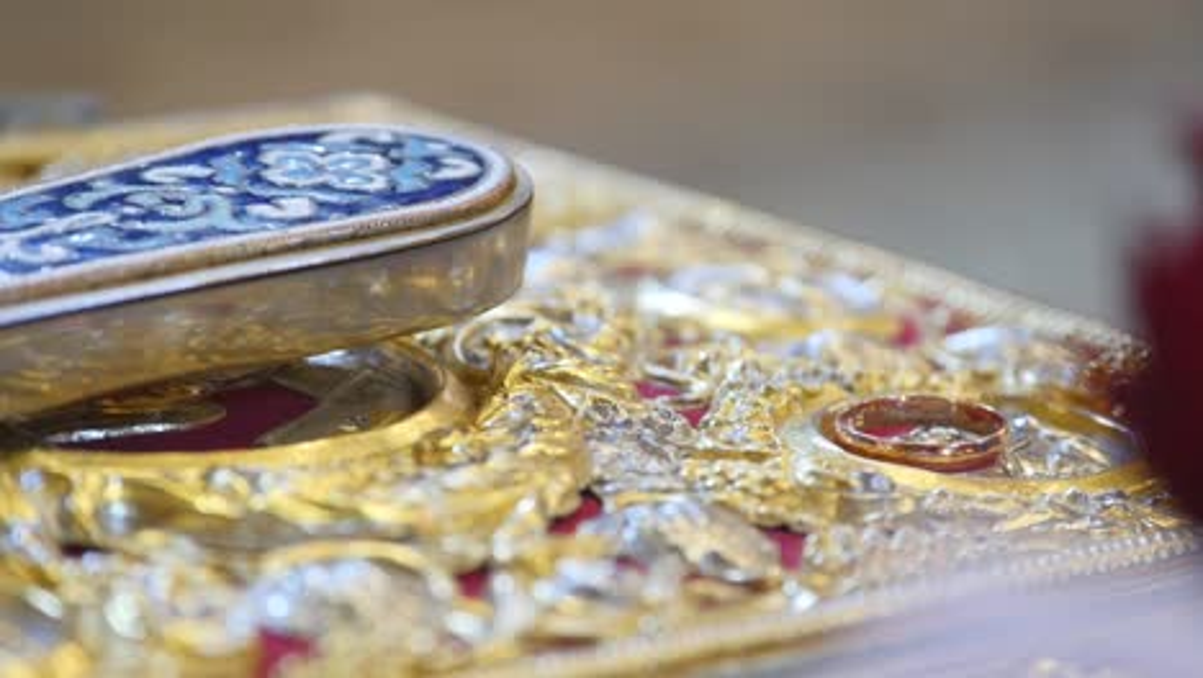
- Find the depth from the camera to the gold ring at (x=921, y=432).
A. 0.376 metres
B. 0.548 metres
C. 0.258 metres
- A.
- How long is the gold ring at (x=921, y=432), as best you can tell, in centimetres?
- 2.1 centimetres.
